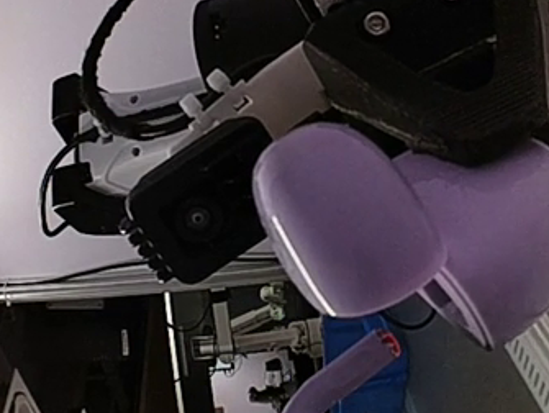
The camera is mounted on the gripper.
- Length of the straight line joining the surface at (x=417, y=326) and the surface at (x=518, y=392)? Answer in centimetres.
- Roughly 31.4 cm in a straight line.
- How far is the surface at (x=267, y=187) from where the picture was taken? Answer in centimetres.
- Its depth is about 7.8 cm.
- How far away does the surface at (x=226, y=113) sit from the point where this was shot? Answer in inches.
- Somewhere near 7.1 in.
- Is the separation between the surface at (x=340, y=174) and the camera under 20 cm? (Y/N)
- Y.
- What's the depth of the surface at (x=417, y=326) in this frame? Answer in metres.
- It's about 0.785 m away.
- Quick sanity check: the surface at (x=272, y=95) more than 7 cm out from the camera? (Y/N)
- Y.
